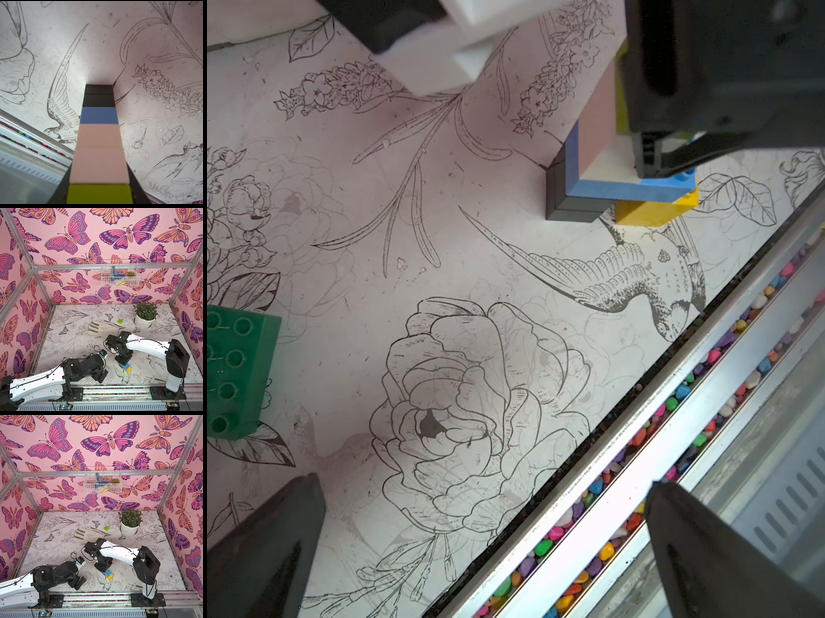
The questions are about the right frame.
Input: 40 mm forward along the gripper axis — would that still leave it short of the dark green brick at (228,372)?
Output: yes
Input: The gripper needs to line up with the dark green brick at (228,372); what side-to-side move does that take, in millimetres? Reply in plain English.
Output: Laterally, the dark green brick at (228,372) lies away from the gripper tips by 136 mm left.
